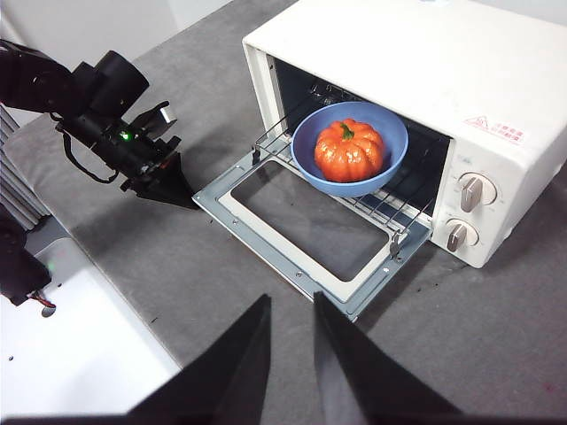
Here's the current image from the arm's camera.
Suppose a half-photo thumbnail must exclude the blue bowl at pixel (384,121). Which half, left or right, should it show? Format: JSON Answer: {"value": "left"}
In standard image coordinates, is the x value of the blue bowl at pixel (384,121) less than half the image width? Format: JSON Answer: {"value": "no"}
